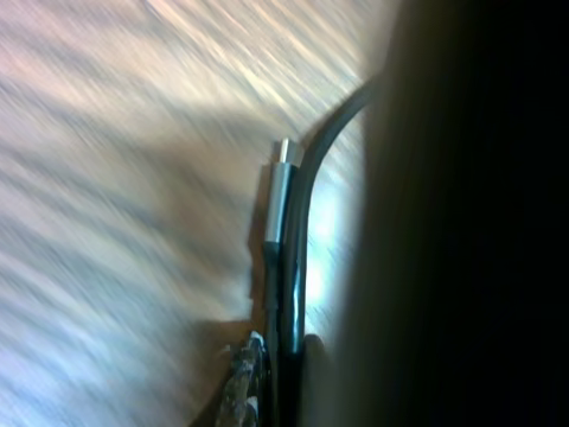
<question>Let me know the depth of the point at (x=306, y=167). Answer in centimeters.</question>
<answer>The point at (x=306, y=167) sits about 10 cm away.</answer>
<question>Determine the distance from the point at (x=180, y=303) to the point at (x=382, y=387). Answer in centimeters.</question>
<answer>About 6 cm.</answer>
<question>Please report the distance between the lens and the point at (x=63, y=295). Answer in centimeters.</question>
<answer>About 9 cm from the camera.</answer>
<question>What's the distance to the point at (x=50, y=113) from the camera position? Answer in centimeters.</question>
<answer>The point at (x=50, y=113) sits about 10 cm away.</answer>
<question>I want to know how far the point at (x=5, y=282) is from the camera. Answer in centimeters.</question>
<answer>The camera is 9 cm from the point at (x=5, y=282).</answer>
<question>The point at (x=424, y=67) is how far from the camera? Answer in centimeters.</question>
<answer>Depth: 11 cm.</answer>
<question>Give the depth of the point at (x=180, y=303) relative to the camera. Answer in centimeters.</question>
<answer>About 10 cm.</answer>
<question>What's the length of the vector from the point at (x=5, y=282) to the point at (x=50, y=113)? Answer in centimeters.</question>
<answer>That's roughly 4 cm.</answer>
